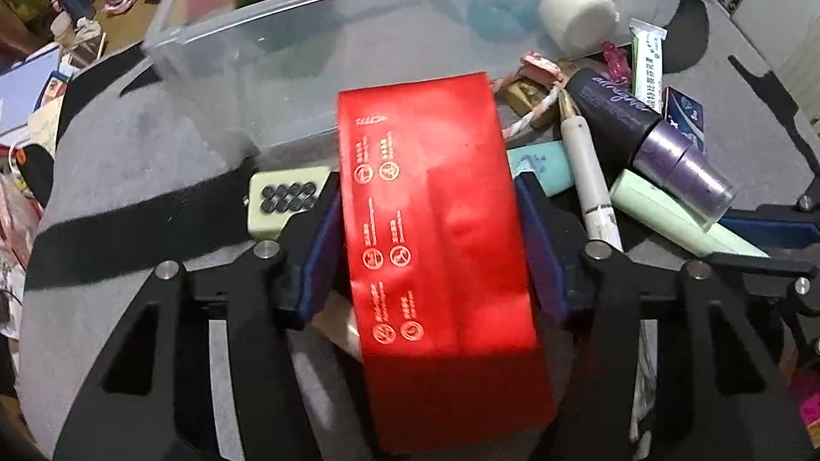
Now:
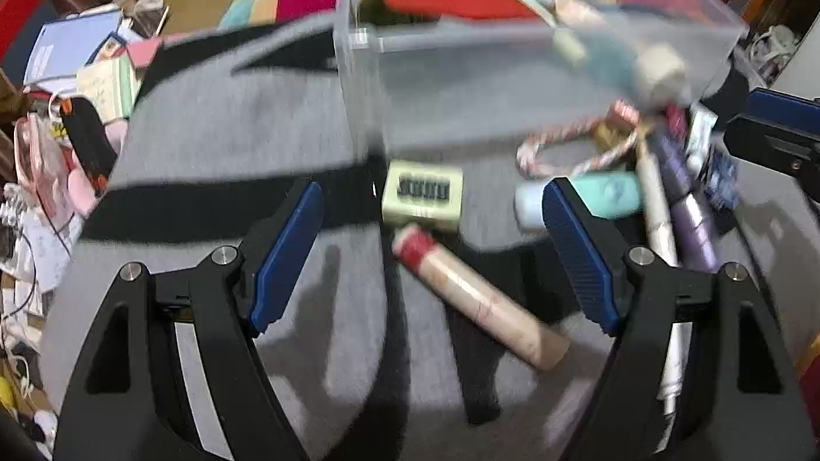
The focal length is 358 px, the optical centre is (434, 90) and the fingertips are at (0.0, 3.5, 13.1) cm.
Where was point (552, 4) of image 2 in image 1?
out of view
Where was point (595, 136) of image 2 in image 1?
[508, 99]
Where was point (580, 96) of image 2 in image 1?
[486, 52]
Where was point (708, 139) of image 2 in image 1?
[659, 81]
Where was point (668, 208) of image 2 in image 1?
[605, 176]
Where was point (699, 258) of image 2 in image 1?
[663, 234]
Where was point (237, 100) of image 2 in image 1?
[127, 123]
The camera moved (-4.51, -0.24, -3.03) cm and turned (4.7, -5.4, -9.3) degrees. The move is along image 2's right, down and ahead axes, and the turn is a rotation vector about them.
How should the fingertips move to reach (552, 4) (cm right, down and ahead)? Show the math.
Match in image 1: out of view, so can't triangulate
Depth ≈ 27.9 cm
Right of the camera ≈ 9.8 cm
Down from the camera ≈ -7.1 cm
Offset = (right, down, depth) − fingertips = (9.8, -7.1, 27.9) − (0.0, 3.5, 13.1) = (9.8, -10.6, 14.8) cm
Is that point where the fingertips would close? no
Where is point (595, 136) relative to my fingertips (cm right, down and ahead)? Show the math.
Match in image 1: (508, 99)
Lens distortion: too large to triangulate
Depth ≈ 19.2 cm
Right of the camera ≈ 9.4 cm
Down from the camera ≈ 2.7 cm
Offset = (right, down, depth) − fingertips = (9.4, 2.7, 19.2) − (0.0, 3.5, 13.1) = (9.4, -0.8, 6.1) cm
Is that point where the fingertips would close? no
